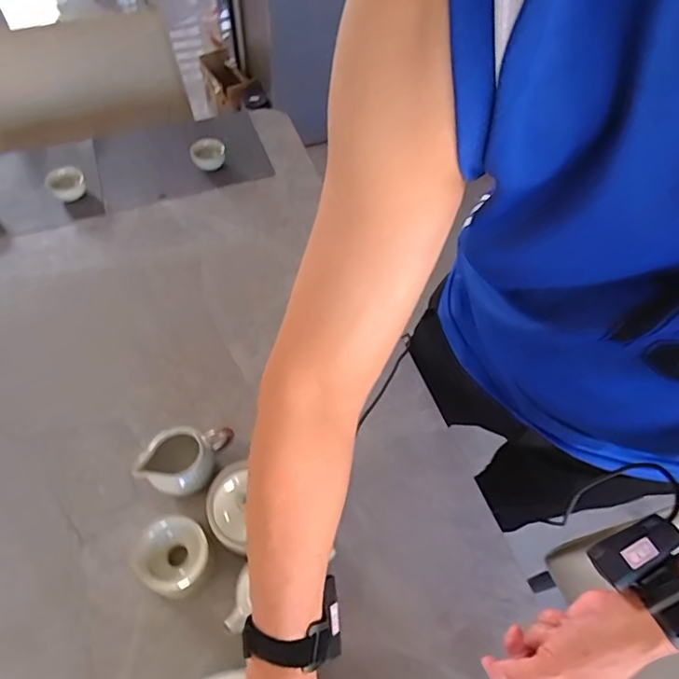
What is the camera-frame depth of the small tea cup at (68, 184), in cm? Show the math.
Edges: (45, 183), (86, 183)
Physical span across the view ≈ 7.0 cm
Span in the image = 86 − 45 = 41 px
Focal length ≈ 520 px
Depth = focal length × physical span / span in the image = 520 × 7.0 / 41 = 88.8 cm
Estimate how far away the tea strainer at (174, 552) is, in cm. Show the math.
Edges: (173, 515), (173, 599)
Physical span across the view ≈ 9.3 cm
Span in the image = 599 − 515 = 84 px
Depth = focal length × physical span / span in the image = 520 × 9.3 / 84 = 57.6 cm
